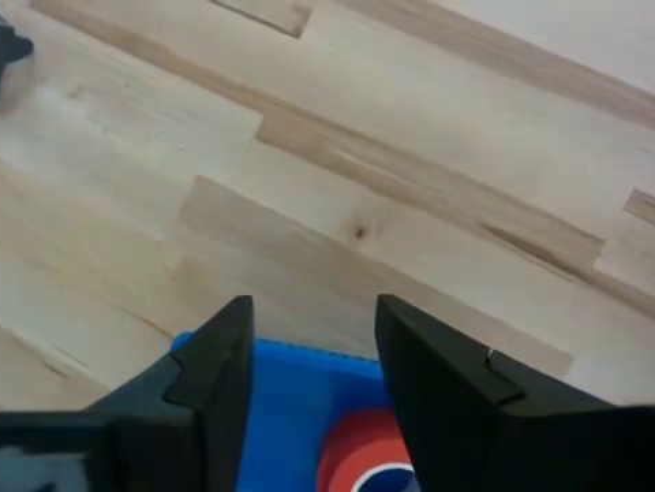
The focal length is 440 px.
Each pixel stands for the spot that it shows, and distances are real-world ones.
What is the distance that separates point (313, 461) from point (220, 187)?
160 mm

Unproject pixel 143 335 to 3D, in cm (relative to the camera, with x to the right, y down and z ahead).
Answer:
(-10.5, 5.1, 24.5)

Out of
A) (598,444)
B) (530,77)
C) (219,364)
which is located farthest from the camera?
(530,77)

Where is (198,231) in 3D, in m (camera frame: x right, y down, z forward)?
(-0.072, -0.008, 0.242)

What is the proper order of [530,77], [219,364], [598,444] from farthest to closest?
[530,77], [219,364], [598,444]

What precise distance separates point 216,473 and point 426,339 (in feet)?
0.138

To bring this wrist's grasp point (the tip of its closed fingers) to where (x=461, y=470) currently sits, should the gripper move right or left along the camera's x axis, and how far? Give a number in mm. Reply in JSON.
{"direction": "right", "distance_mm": 21}

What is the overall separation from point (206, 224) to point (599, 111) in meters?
0.212

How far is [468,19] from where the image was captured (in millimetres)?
235

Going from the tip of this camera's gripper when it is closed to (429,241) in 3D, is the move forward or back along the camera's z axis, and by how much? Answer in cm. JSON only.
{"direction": "forward", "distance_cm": 13.1}

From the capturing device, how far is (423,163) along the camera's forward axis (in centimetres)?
23.9

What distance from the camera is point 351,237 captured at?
241mm

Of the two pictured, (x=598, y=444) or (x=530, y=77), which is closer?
(x=598, y=444)

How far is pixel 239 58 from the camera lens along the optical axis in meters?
0.237

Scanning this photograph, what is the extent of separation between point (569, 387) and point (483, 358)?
0.012 meters

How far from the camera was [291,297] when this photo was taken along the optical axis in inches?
9.57

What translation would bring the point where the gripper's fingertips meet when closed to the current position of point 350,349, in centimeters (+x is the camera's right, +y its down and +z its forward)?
(1.2, 3.8, 13.5)

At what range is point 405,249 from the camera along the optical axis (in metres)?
0.241

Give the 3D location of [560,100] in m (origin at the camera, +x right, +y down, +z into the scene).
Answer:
(0.118, -0.074, 0.237)

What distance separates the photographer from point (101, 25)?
23.9cm

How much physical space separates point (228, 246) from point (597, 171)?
0.642 ft

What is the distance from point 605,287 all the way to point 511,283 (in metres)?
0.047

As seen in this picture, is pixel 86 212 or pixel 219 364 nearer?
pixel 219 364

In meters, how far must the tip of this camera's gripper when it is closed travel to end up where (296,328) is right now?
0.138

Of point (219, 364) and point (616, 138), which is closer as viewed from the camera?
point (219, 364)

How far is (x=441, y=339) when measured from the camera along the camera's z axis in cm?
8.2

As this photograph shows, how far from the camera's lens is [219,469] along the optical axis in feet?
0.224
